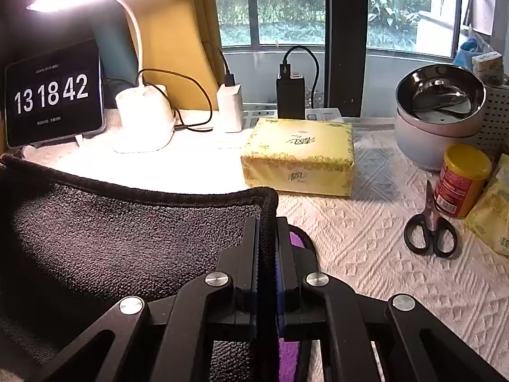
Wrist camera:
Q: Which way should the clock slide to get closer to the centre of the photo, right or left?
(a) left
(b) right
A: b
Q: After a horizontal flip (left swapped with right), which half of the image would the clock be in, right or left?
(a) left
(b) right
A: b
